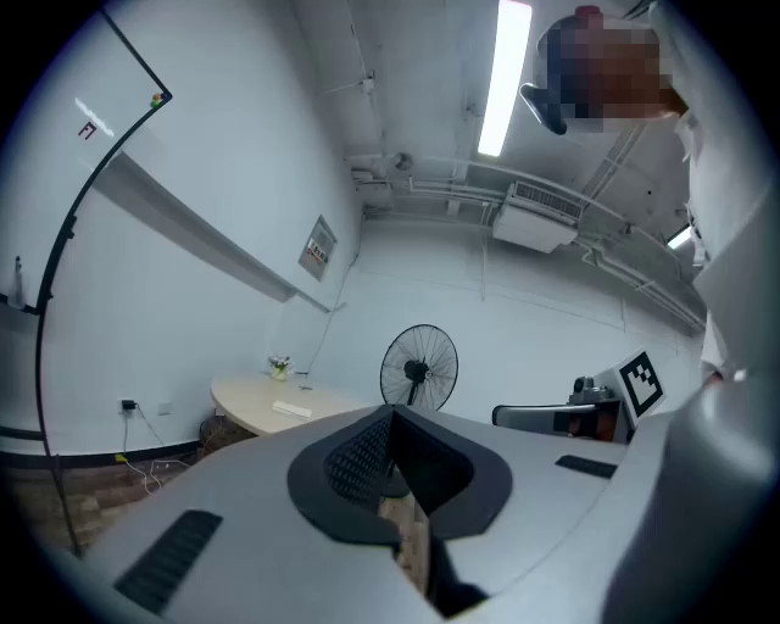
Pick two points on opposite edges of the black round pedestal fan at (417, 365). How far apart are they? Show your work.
Physical span: about 63.8 cm
Endpoints: (383, 361), (458, 370)
Apparent span = sqrt((458 - 383)^2 + (370 - 361)^2) = 76 px
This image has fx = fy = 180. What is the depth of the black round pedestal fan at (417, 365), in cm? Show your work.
Distance = focal length * physical span / apparent span = 180 * 63.8 / 76 = 151.1 cm
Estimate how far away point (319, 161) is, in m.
1.389
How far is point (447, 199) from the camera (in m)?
2.132
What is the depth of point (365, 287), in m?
2.450
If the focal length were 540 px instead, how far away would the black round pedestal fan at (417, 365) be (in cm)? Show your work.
Distance = focal length * physical span / apparent span = 540 * 63.8 / 76 = 453.3 cm
